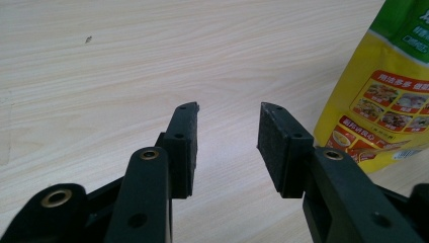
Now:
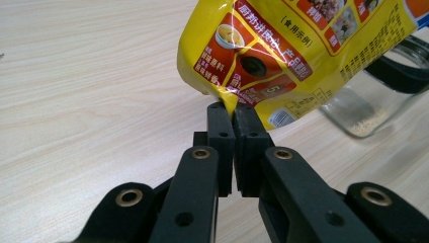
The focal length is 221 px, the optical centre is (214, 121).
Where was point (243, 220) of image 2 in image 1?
hidden
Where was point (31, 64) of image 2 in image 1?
[116, 47]
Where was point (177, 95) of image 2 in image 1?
[255, 85]
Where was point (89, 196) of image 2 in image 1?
hidden
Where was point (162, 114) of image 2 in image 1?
[244, 103]
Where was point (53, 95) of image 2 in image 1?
[139, 77]
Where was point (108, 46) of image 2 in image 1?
[182, 33]
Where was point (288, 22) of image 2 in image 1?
moved
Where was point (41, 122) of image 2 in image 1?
[134, 101]
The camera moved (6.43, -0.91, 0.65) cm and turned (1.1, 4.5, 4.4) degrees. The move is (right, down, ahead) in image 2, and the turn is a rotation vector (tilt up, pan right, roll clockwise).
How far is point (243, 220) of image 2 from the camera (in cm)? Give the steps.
Match in image 1: hidden, so can't triangulate
Depth by eye ≈ 16.7 cm
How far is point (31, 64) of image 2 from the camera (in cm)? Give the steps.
Match in image 1: (116, 47)
Lens distortion: small
Without the rotation = (116, 47) rotated by (-1.1, -4.5, -4.4) degrees = (90, 57)
Disparity in x = 90 - 31 = 59 px
Pixels from centre = 90 - 214 = -124 px
Depth = (focal length * move right - pixels from centre * move ahead) / disparity = (221 * 6.43 - (-124) * 0.65) / 59 = (1421.03 - (-80.6)) / 59 = 1501.63 / 59 = 25.5 cm
